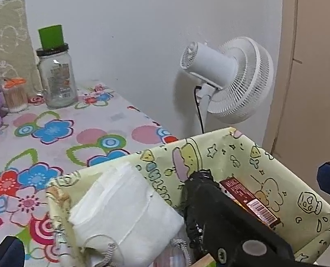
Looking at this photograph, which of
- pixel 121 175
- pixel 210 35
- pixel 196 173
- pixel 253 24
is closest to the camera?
pixel 121 175

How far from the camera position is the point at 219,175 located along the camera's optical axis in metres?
0.273

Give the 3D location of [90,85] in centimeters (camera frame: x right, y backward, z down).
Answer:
(-19.6, -65.1, -13.4)

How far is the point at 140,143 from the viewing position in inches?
16.18

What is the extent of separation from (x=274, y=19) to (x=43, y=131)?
1.101m

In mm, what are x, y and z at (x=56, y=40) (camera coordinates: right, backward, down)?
(-217, -470, -205)

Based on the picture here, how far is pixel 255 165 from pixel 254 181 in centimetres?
1.6

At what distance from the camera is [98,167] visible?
19.9cm

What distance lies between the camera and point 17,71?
22.04 inches

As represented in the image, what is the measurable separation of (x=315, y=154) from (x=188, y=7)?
0.848 m

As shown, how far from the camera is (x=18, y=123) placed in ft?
1.562

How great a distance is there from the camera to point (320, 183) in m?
0.141

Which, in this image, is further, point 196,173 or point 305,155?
point 305,155

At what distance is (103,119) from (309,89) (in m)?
0.955

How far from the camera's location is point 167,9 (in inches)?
28.92

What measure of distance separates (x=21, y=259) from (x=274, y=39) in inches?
50.32

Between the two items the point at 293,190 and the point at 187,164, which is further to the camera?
the point at 187,164

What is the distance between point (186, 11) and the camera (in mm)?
773

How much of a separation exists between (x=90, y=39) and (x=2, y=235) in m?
0.562

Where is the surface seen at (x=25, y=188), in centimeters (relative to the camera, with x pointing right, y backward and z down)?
(-19.5, -30.7, 7.5)

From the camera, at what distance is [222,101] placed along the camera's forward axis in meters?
0.752

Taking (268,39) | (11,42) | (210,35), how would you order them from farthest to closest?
1. (268,39)
2. (210,35)
3. (11,42)
